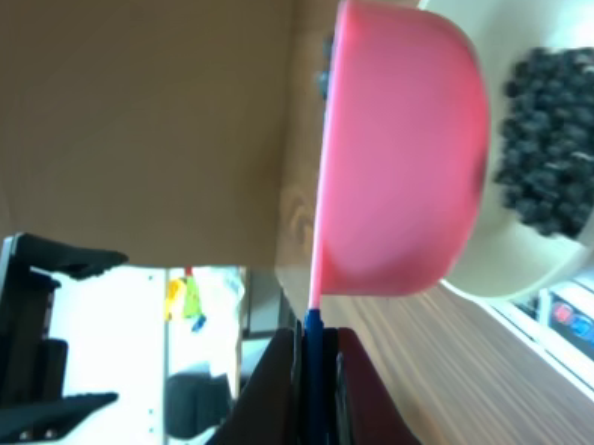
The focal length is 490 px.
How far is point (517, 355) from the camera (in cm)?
33.9
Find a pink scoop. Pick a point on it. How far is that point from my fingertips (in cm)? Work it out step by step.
Where the fingertips would meet: pixel (316, 351), depth ≈ 9.5 cm
Pink scoop: pixel (407, 122), depth ≈ 9.2 cm
Forward = object depth − fingertip depth = 9.2 − 9.5 = -0.3 cm
Right of the fingertips ≈ 1.7 cm
Down from the fingertips ≈ -4.4 cm
Total distance = √(forward² + right² + down²) = √((-0.3)² + 1.7² + (-4.4)²) = 4.7 cm
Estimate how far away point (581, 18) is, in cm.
23.3
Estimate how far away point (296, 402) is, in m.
0.07
